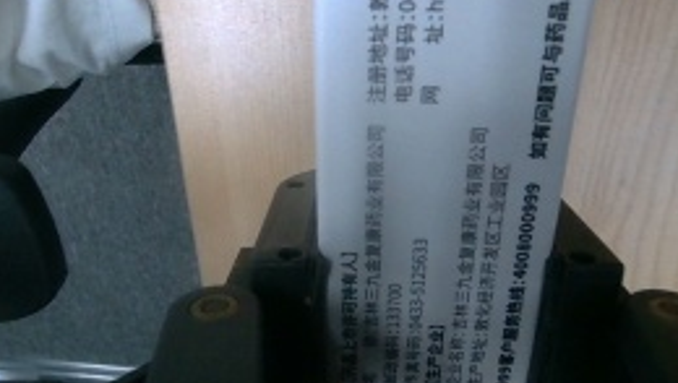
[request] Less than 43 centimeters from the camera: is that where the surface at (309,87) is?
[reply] yes
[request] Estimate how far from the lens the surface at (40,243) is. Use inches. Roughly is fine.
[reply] 11 inches
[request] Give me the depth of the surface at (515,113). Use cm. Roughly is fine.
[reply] 7 centimeters
